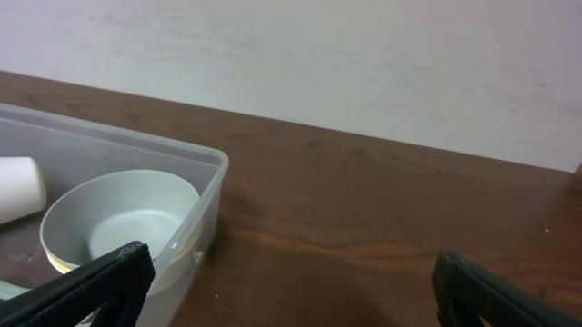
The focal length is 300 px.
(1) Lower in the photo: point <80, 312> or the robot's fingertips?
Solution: Point <80, 312>.
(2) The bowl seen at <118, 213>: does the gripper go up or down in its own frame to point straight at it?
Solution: Down.
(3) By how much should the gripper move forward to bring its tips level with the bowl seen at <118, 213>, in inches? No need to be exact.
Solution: Roughly 7 inches.
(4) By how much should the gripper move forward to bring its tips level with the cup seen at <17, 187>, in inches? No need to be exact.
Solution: Roughly 7 inches.
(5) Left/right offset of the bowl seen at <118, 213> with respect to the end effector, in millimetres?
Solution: Left 168 millimetres.
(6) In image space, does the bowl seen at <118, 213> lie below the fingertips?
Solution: No.
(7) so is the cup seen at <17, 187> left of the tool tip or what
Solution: Yes.
